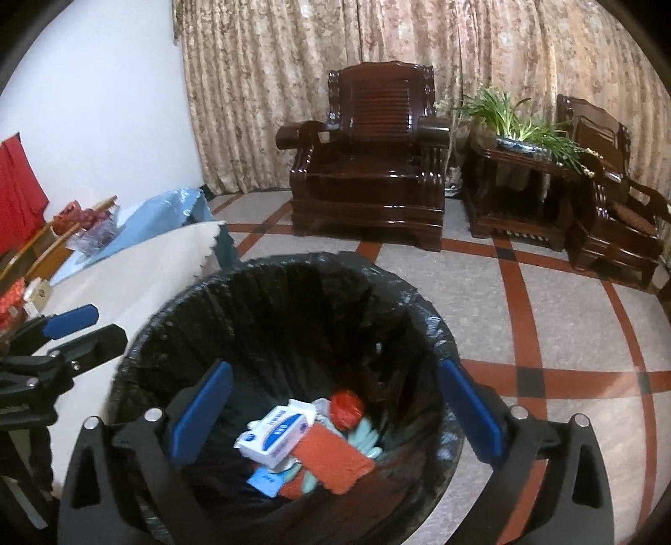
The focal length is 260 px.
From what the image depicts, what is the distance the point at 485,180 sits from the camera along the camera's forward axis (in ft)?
3.518

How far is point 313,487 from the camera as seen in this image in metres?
0.288

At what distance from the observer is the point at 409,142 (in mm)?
1400

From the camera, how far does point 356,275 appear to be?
10.71 inches

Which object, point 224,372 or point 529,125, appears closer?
point 224,372

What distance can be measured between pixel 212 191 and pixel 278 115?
44.92 inches

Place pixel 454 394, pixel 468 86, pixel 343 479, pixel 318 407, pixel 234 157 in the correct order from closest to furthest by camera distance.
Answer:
pixel 454 394 → pixel 343 479 → pixel 318 407 → pixel 468 86 → pixel 234 157

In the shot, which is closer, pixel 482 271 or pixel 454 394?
pixel 454 394

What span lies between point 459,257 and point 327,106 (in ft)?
4.826

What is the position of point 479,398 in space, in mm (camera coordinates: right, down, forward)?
(53, 41, 78)

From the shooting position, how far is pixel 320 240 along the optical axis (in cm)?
139.2

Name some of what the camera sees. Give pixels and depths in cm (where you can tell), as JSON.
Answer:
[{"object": "red plastic bag", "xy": [346, 407], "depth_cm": 34.9}, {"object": "cream cloth", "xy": [126, 273], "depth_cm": 42.8}, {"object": "orange foam net", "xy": [331, 459]}, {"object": "black bag", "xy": [294, 268], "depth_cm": 30.4}]

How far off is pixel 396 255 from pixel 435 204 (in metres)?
0.305

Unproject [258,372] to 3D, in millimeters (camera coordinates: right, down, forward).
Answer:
(-115, 130, 359)

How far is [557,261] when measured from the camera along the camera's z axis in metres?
1.021

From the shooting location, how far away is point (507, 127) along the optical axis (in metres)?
0.931

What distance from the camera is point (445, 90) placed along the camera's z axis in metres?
1.261

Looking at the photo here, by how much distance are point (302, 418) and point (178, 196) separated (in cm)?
105.1
